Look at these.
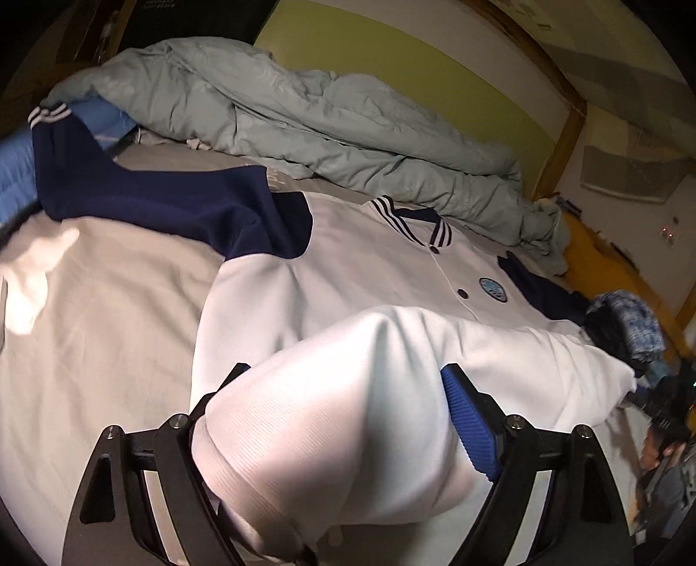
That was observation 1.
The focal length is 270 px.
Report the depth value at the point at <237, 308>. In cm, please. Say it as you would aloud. Seventeen centimetres
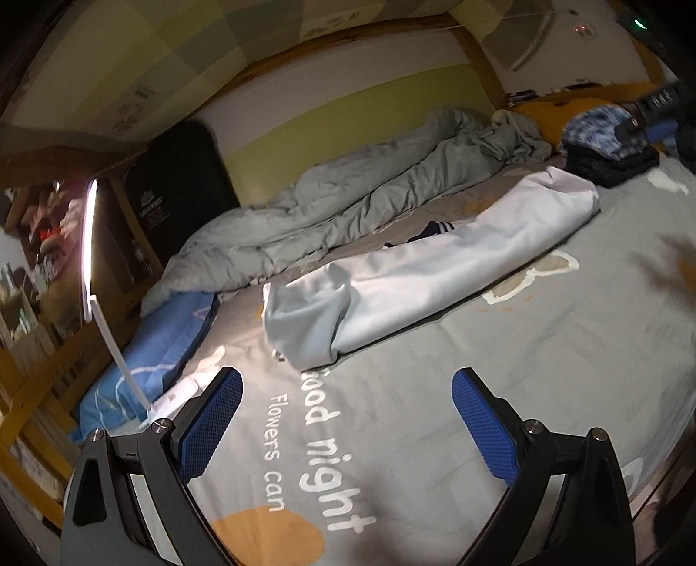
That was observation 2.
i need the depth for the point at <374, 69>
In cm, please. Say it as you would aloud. Ninety-seven centimetres
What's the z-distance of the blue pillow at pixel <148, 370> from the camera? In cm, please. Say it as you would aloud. Forty-three centimetres
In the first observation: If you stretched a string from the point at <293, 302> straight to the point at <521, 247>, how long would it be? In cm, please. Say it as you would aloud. Ninety-four centimetres
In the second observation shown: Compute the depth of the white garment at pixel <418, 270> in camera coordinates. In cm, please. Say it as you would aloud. Thirty-five centimetres
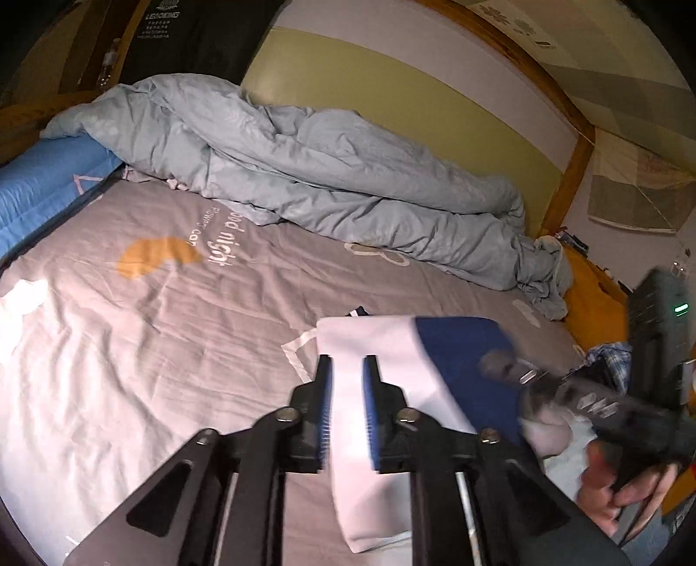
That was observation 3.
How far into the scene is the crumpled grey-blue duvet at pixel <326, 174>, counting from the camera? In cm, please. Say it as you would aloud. Fifty centimetres
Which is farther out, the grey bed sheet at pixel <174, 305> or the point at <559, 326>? The point at <559, 326>
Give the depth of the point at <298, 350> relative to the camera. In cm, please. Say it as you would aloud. Twenty-eight centimetres
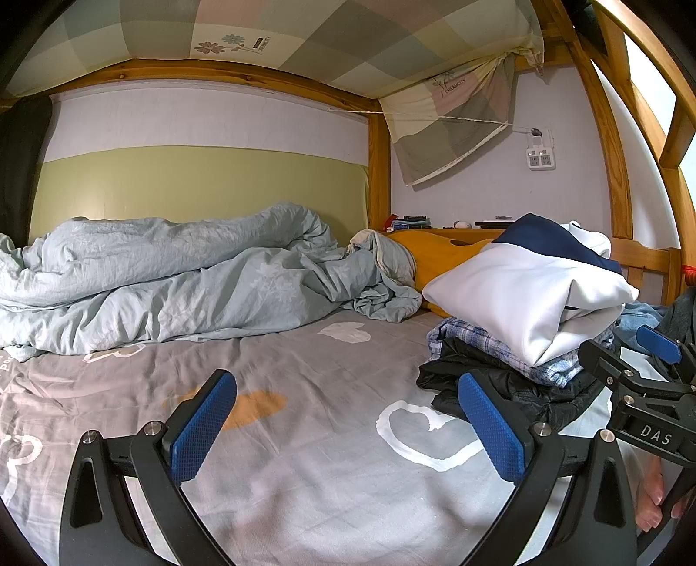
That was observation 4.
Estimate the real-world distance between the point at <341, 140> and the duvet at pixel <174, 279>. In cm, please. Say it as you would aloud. Ninety-six centimetres
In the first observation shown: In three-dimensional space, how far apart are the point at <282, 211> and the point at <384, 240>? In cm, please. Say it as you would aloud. Fifteen centimetres
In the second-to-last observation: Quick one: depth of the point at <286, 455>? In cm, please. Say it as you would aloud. Seven centimetres
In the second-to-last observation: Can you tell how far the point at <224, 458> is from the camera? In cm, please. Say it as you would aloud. Six centimetres
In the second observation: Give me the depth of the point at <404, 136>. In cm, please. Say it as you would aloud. Eighty-eight centimetres
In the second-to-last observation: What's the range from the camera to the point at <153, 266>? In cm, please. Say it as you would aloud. Twenty-nine centimetres
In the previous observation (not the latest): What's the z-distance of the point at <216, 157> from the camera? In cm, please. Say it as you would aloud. Forty-seven centimetres
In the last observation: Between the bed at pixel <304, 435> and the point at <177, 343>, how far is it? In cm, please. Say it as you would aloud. Thirty-four centimetres
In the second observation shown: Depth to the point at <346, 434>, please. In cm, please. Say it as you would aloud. Twenty-two centimetres
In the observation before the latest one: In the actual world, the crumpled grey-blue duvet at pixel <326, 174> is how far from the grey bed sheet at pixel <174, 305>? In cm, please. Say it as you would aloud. Thirty-eight centimetres
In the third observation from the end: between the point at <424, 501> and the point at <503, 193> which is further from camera The point at <503, 193>
